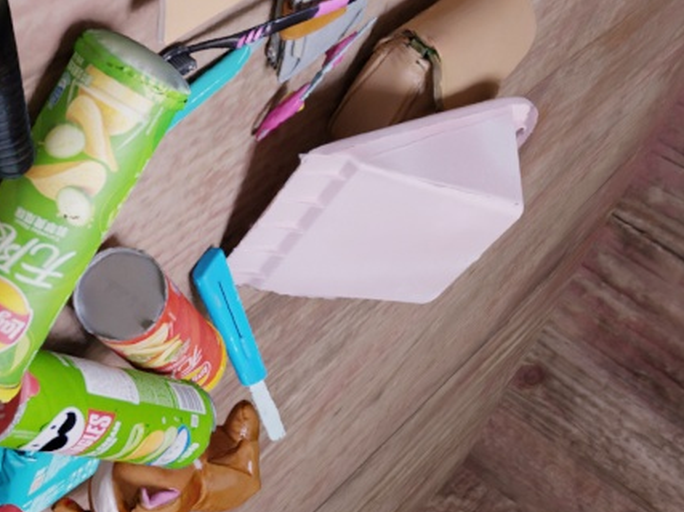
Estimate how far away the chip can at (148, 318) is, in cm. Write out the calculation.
Opposite edges: (84, 271), (225, 369)
Physical size across the view ≈ 13.1 cm
Size in the image = sqrt((225 - 84)^2 + (369 - 271)^2) = 172 px
Focal length ≈ 1470 px
Distance = focal length * physical size / size in the image = 1470 * 13.1 / 172 = 112.0 cm
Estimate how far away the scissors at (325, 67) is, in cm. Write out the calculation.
Opposite edges: (373, 18), (259, 139)
Physical size across the view ≈ 12.6 cm
Size in the image = sqrt((373 - 259)^2 + (139 - 18)^2) = 166 px
Distance = focal length * physical size / size in the image = 1470 * 12.6 / 166 = 111.6 cm
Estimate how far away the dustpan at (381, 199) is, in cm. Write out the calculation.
Opposite edges: (229, 263), (522, 183)
Physical size across the view ≈ 25.8 cm
Size in the image = sqrt((522 - 229)^2 + (263 - 183)^2) = 304 px
Distance = focal length * physical size / size in the image = 1470 * 25.8 / 304 = 124.8 cm
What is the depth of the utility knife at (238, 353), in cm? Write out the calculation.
Opposite edges: (205, 251), (273, 442)
Physical size across the view ≈ 17.5 cm
Size in the image = sqrt((273 - 205)^2 + (442 - 251)^2) = 203 px
Distance = focal length * physical size / size in the image = 1470 * 17.5 / 203 = 126.7 cm
